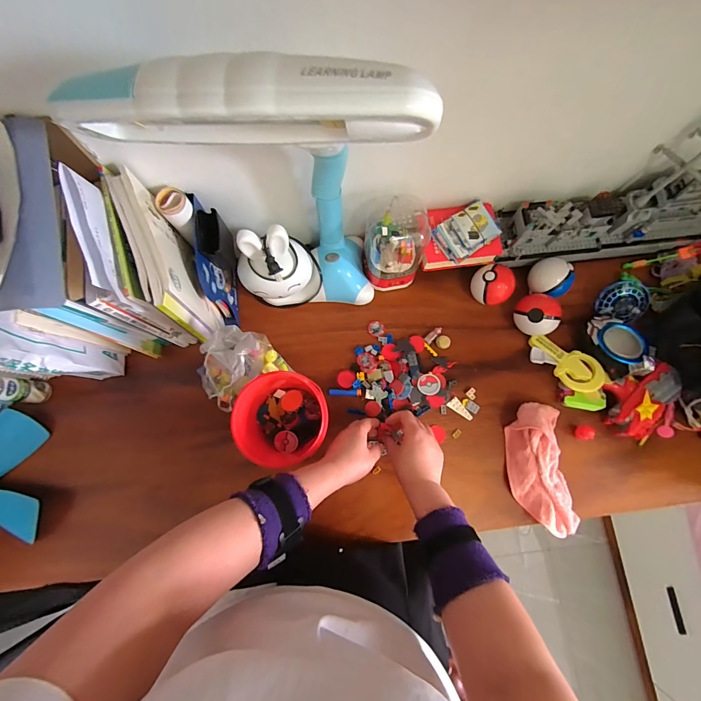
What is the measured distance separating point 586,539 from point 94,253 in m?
1.74

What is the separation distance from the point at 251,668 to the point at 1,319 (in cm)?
48.8

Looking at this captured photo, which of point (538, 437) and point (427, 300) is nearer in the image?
point (538, 437)

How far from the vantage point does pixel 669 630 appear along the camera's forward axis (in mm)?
990

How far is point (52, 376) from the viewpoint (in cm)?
63.3

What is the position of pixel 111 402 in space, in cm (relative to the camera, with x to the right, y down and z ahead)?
(-44.6, 9.6, 63.3)

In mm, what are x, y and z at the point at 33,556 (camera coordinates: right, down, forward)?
(-525, 341, 563)

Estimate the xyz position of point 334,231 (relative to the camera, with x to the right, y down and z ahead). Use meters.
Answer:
(-0.026, -0.194, 0.556)

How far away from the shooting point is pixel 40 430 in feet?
2.04

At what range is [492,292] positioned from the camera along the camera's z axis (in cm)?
61.0

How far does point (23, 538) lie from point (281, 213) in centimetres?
68.4

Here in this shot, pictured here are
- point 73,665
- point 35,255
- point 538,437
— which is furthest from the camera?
point 538,437

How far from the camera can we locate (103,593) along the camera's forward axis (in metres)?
0.26

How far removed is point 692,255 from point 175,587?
94.3 cm

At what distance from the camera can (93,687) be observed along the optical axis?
8.36 inches

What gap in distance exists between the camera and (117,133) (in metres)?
0.30

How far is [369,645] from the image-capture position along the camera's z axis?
1.010ft

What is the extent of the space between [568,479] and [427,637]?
360 millimetres

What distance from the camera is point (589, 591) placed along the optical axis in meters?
1.29

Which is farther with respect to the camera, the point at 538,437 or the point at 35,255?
the point at 538,437

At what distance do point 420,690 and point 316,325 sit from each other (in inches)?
20.41

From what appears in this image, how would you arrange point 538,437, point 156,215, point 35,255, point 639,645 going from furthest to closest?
point 639,645 > point 538,437 > point 156,215 > point 35,255
